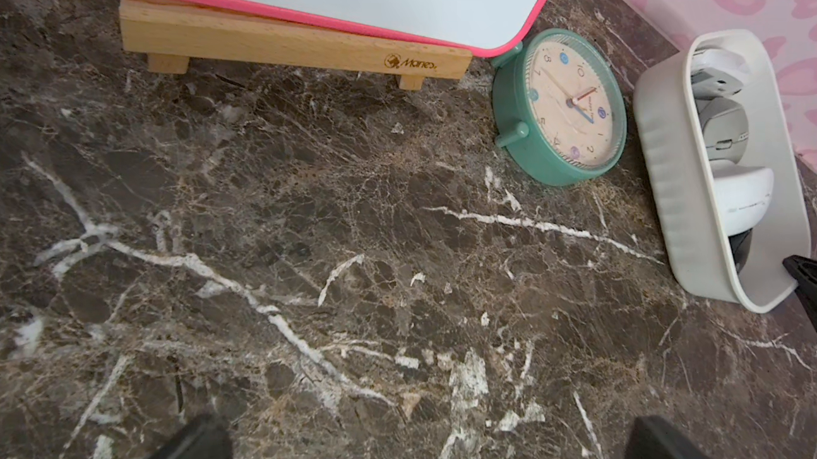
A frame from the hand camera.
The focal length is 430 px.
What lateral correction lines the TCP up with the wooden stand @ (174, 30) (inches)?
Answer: Left by 4.6 in
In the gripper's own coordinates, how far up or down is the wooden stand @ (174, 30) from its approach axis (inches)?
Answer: Up by 2.5 in
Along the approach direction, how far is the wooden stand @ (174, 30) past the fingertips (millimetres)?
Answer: 145 mm
